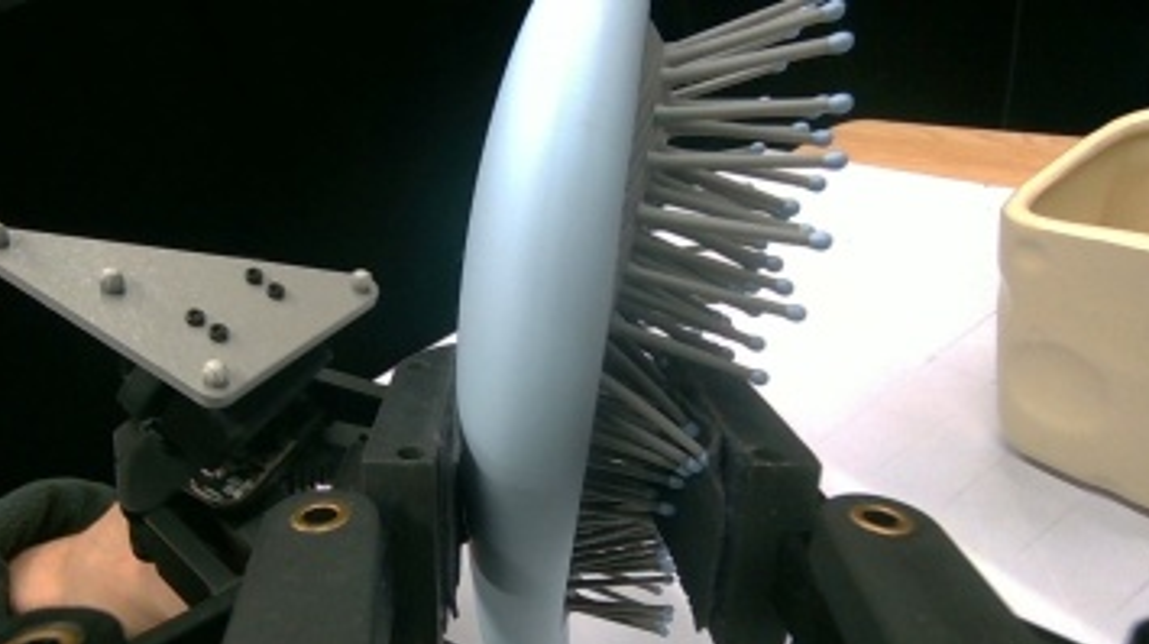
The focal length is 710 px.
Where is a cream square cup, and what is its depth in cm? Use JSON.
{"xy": [1092, 347], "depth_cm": 21.7}
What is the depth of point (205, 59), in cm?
87.7
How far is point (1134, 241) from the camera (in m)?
0.19
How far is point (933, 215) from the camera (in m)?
0.43
